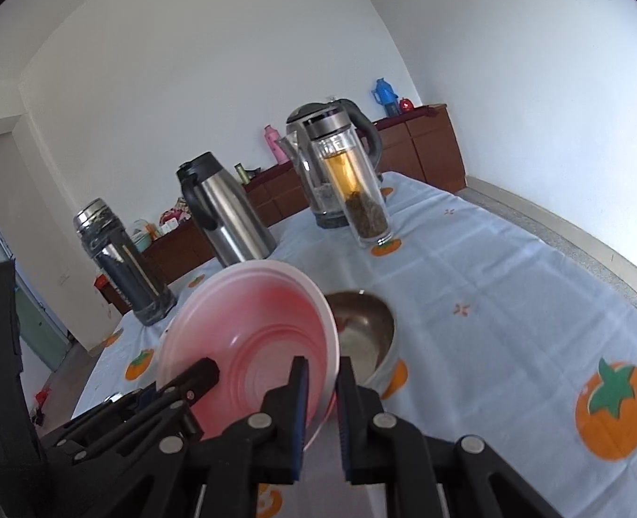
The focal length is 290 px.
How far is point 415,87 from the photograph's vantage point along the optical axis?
2.27 meters

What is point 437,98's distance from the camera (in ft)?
6.68

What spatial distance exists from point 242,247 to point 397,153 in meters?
1.97

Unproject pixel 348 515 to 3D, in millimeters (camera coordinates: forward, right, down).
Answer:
(142, 22, 179)

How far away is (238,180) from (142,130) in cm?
112.8

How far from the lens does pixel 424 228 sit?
42.8cm

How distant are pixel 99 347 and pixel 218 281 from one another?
14.145 feet

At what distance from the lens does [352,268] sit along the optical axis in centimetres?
41.6

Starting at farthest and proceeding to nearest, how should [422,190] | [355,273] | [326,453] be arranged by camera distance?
[422,190] > [355,273] > [326,453]

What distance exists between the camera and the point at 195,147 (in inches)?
91.32

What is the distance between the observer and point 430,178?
2283 mm

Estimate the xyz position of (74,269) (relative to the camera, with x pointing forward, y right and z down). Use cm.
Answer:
(258.2, -297.7, 1.4)

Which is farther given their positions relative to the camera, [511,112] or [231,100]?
[231,100]

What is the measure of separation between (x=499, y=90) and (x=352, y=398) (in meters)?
2.00

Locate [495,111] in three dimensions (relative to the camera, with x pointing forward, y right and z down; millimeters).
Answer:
(1461, 1157, -1023)

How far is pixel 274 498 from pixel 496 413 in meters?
0.19

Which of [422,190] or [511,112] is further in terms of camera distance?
[511,112]

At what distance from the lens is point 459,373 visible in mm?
207

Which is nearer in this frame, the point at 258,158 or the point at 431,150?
the point at 431,150

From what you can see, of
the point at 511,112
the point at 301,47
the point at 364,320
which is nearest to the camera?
the point at 364,320

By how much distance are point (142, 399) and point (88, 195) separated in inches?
130.09

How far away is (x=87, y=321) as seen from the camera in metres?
2.88

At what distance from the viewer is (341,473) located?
17.5cm
